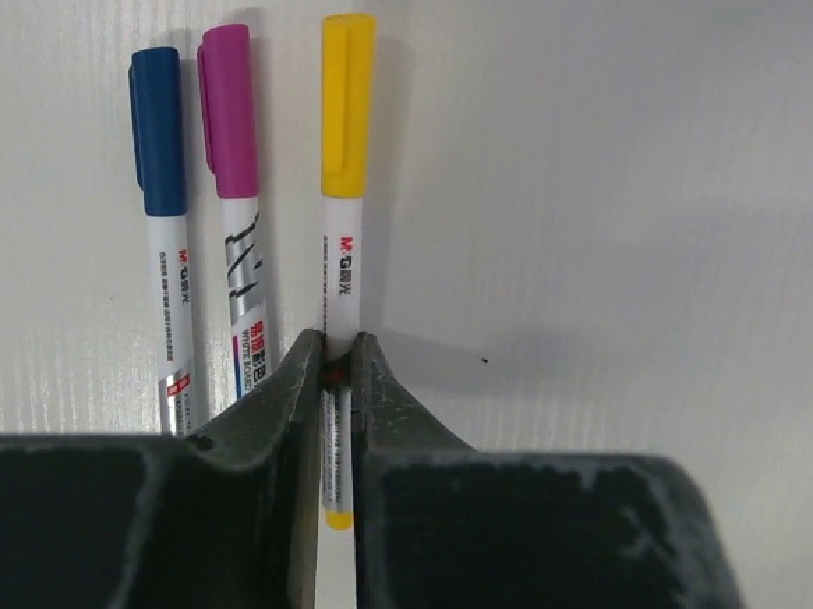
Operator: From where this photo was taken, how far away is the blue-capped pen at pixel (x=155, y=101)?
Robot: approximately 13.6 centimetres
Operator: Relative to my fingertips, how far to the side is the blue-capped pen at pixel (x=155, y=101)?
Robot: left 5.5 centimetres
Operator: How far away along the pointing direction is the magenta cap at pixel (x=223, y=52) from the gripper fingertips?
Robot: approximately 4.6 centimetres
Operator: Relative to my fingertips, how far to the side is the yellow cap at pixel (x=347, y=34)?
Robot: left 0.6 centimetres
Operator: Tool tip moves 2 centimetres along its heading. Still short of the yellow cap at pixel (x=347, y=34) afterwards?
Robot: yes
Operator: Please say whether the magenta cap at pixel (x=223, y=52) lies to the right of the robot's hand.
Robot: no
